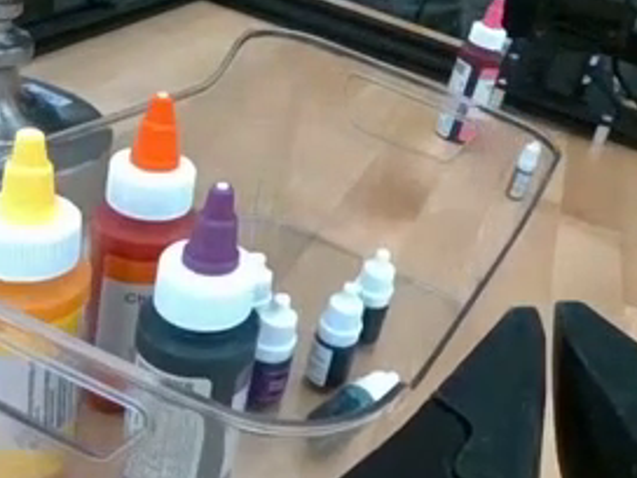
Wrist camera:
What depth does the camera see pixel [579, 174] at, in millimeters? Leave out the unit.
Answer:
622
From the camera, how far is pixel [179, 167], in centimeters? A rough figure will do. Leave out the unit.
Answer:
27
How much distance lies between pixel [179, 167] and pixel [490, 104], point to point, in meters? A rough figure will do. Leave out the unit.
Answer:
0.41
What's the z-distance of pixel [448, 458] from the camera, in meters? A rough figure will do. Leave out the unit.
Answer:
0.06
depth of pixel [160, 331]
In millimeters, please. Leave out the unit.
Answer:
241
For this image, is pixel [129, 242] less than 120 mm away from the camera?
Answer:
No.
